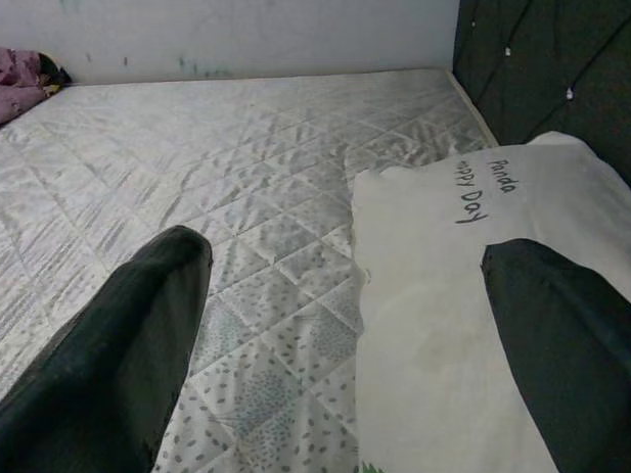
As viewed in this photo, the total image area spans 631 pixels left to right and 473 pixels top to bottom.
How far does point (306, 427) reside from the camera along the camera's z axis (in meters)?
0.441

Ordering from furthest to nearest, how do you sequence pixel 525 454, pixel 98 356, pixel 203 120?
pixel 203 120 → pixel 525 454 → pixel 98 356

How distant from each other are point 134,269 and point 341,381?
0.442 m

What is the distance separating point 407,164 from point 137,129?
0.692 metres

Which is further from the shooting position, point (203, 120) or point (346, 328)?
point (203, 120)

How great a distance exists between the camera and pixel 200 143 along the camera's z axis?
97.2 cm

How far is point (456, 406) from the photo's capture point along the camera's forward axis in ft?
1.009

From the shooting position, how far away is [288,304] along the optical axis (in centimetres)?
57.4

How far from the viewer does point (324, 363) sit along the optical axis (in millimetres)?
502

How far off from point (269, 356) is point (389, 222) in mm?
223

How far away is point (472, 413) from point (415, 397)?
4.8cm

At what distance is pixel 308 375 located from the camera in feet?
1.604

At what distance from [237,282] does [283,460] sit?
10.36 inches

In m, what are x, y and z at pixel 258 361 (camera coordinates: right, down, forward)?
(-0.070, 0.151, 0.505)

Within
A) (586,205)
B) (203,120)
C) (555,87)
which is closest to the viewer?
(586,205)

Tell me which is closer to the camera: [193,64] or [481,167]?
[481,167]

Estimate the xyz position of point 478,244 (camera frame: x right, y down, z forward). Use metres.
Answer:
(0.156, 0.008, 0.401)

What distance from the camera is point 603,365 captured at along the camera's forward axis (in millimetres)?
64

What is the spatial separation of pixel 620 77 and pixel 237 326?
56.3cm

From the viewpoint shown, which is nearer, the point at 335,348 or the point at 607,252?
the point at 607,252

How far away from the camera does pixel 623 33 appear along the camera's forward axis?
0.492 meters

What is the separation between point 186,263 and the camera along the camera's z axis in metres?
0.085

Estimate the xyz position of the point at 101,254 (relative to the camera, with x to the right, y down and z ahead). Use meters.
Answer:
(-0.349, 0.030, 0.678)
